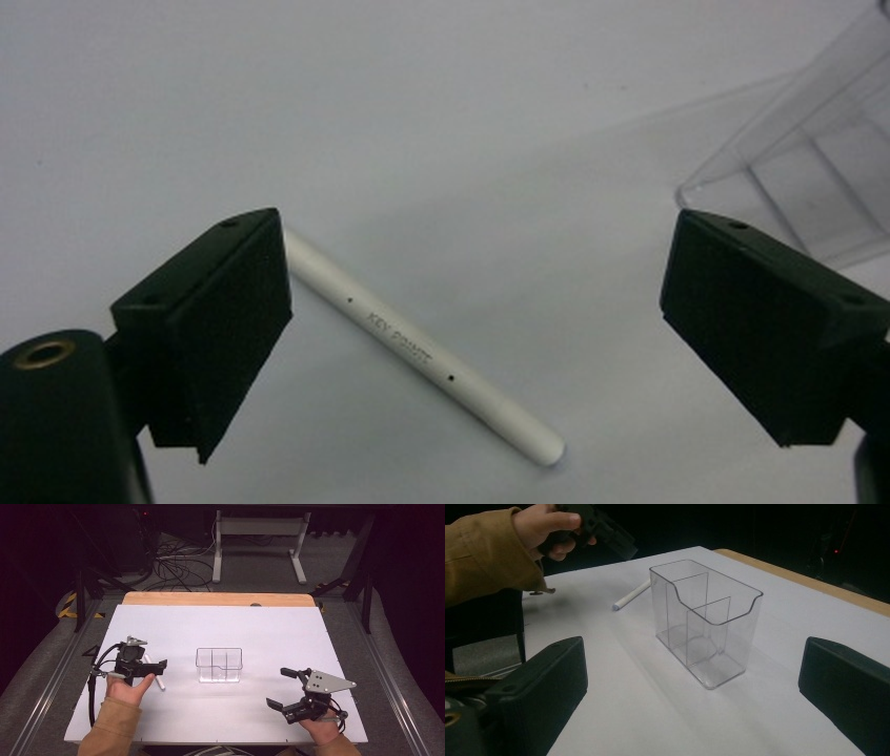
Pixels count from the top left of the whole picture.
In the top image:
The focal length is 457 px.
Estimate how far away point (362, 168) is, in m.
0.21
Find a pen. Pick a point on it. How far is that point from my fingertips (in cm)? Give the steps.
Where the fingertips would meet: pixel (465, 232), depth ≈ 10.8 cm
Pen: pixel (421, 351), depth ≈ 17.5 cm
Ahead = object depth - fingertip depth = 17.5 - 10.8 = 6.7 cm
Right of the fingertips ≈ -1.4 cm
Down from the fingertips ≈ 4.3 cm
Total distance = sqrt(ahead^2 + right^2 + down^2) = sqrt(6.7^2 + (-1.4)^2 + 4.3^2) = 8.1 cm
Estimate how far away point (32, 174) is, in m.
0.20
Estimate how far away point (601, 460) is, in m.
0.17
